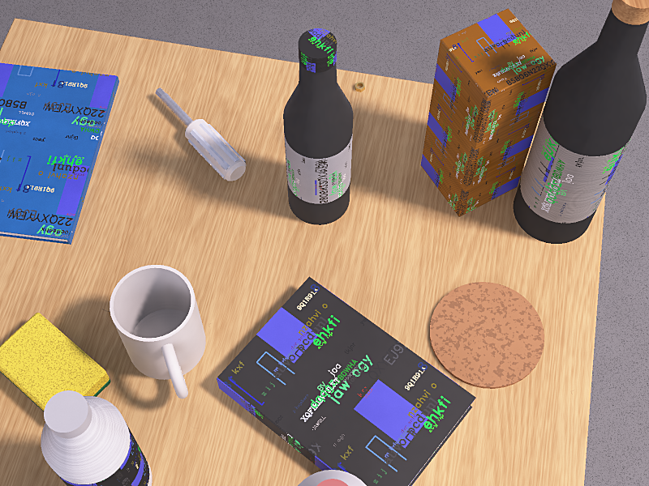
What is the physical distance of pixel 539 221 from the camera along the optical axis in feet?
3.00

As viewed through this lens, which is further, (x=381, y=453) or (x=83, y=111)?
(x=83, y=111)

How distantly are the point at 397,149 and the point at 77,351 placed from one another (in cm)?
37.0

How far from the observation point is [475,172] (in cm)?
88.9

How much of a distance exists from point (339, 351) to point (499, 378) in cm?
14.4

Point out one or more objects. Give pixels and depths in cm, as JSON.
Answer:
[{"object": "sponge", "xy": [49, 363], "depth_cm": 85.3}, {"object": "book", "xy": [345, 390], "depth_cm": 84.2}]

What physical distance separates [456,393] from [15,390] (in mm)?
386

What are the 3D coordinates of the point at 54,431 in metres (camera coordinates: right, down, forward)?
(-0.182, 0.127, 0.665)

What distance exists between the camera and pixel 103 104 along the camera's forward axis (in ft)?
3.30

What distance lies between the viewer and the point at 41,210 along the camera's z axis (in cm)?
94.6

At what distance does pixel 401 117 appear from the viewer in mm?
1010

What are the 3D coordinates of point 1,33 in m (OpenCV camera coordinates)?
(-0.643, -0.417, 1.959)

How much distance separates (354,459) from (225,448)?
0.11 metres

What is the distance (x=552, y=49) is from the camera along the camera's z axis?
193.9 cm

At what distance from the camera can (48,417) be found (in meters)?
0.67

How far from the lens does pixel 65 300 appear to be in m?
0.91

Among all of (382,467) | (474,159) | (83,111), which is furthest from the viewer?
(83,111)
